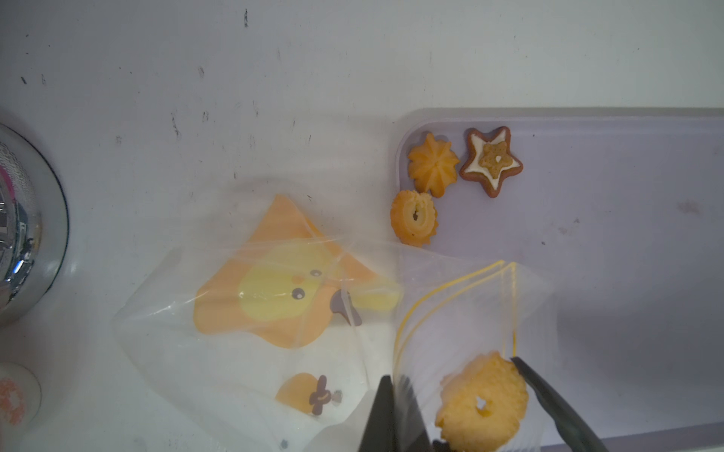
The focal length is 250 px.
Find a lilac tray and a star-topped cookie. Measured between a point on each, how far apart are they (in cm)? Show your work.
Lilac tray: pixel (609, 212), depth ~ 22.7 cm
Star-topped cookie: pixel (491, 164), depth ~ 20.4 cm
Gap across the image ~ 12.1 cm
Depth gap = 22.7 - 20.4 = 2.3 cm
Straight-line distance = sqrt(gap across the image**2 + depth gap**2) = sqrt(12.1**2 + 2.3**2) = 12.3 cm
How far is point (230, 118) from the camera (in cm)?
20.4
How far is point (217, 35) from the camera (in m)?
0.205
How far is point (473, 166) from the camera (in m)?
0.207
